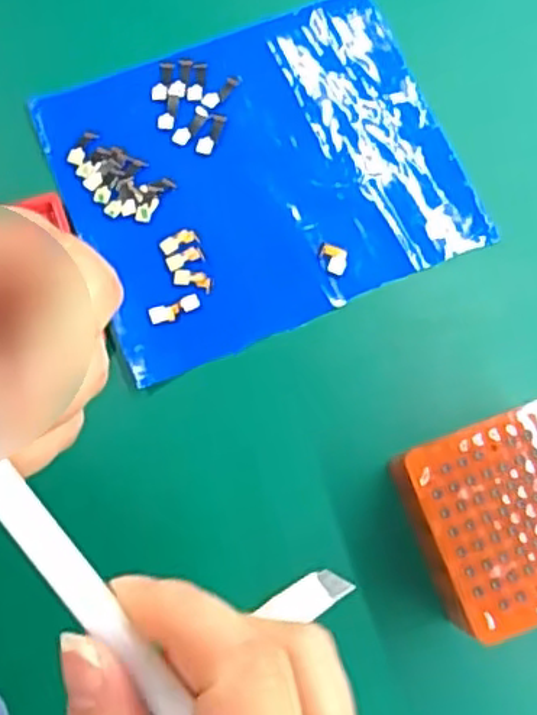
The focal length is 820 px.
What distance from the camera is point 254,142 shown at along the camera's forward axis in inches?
19.42

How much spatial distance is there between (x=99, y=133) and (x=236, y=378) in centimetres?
17.3

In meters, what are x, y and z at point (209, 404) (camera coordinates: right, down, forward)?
(-0.032, 0.024, 0.465)

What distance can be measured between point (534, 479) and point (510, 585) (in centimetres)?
4.8

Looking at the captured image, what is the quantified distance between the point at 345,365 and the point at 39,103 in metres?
0.248

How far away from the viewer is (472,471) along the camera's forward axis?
392mm

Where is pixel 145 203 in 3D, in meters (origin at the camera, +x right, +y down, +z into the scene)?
(-0.073, -0.094, 0.485)

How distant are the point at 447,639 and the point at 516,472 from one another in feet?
0.341

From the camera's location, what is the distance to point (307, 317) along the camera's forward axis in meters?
0.472

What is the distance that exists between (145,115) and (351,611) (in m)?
0.309

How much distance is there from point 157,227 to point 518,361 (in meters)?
0.221

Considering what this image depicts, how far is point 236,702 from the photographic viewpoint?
0.164 m

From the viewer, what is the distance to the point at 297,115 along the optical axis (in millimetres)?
498

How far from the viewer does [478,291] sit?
46.9 cm

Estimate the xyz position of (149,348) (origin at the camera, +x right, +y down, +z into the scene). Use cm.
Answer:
(-6.6, -0.8, 46.6)

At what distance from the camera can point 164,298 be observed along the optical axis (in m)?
0.473

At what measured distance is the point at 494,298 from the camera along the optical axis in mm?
466

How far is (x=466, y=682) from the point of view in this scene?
43.3 centimetres
